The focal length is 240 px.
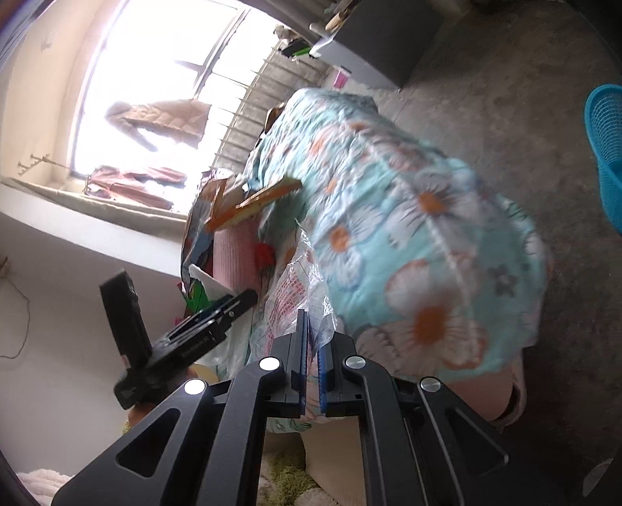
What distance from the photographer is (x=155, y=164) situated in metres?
1.900

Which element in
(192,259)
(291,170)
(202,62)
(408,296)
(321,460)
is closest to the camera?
(408,296)

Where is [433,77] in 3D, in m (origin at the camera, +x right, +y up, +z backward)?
(0.526, 0.754, -0.739)

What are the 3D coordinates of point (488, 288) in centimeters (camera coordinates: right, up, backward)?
(8.2, -1.6, -8.9)

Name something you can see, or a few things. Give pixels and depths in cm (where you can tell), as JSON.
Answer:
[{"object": "clear printed wrapper", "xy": [300, 289]}, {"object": "flowered quilt", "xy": [422, 250], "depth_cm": 11.1}, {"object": "blue basket", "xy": [609, 155]}]

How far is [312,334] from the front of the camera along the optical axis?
107 mm

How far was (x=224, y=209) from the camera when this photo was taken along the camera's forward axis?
1.072 ft

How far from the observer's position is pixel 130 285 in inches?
6.91

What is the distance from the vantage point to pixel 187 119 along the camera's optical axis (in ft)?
5.098

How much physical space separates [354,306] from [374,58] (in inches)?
45.51

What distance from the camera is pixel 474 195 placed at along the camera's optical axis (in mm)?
124

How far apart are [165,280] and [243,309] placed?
1.250 metres

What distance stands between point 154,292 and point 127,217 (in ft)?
1.814

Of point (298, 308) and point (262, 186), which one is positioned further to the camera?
point (262, 186)

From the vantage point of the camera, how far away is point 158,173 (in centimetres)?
188.5

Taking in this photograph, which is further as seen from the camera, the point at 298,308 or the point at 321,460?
the point at 321,460

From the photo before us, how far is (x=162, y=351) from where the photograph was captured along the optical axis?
0.572ft

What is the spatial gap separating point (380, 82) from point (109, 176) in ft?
7.184
